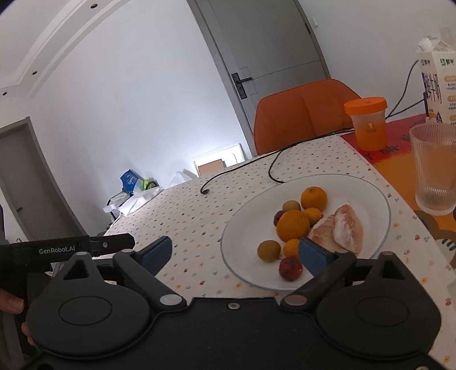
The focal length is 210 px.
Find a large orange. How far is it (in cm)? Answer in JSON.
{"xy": [293, 225], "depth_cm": 23.5}
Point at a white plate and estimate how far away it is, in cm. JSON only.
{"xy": [250, 226], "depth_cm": 29.1}
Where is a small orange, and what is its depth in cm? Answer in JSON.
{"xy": [314, 197], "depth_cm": 27.1}
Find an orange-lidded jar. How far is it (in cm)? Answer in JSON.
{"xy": [366, 112], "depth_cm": 34.9}
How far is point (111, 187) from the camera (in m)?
2.166
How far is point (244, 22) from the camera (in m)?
1.368
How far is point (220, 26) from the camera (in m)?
1.401
